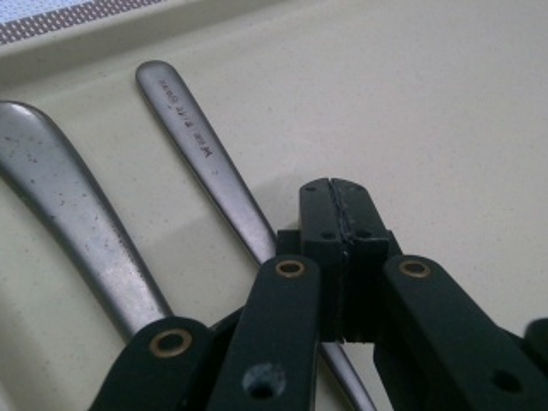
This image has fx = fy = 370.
[INFO] larger camera distance the point at (533, 268) or the point at (314, 268): the point at (533, 268)
[INFO] distance from camera to the point at (29, 211): 94 millimetres
[INFO] the point at (204, 149) compared to the point at (495, 64), nearer: the point at (204, 149)
[INFO] the point at (490, 257) camera range: 127 millimetres
[INFO] camera-to-point at (172, 160) distance: 110 millimetres
[INFO] distance from the point at (29, 211) to the point at (204, 149): 48 millimetres
